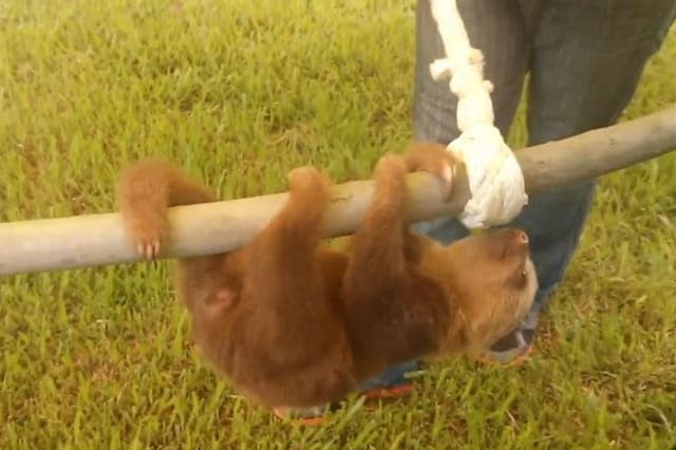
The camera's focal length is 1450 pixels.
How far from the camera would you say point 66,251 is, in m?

Approximately 1.316 m.

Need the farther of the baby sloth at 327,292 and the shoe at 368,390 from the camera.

The shoe is further.

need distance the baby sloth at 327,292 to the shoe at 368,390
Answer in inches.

I'd say 30.7 in.

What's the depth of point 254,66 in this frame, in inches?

The camera is 113.1 in from point 254,66.

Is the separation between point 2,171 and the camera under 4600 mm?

Yes.

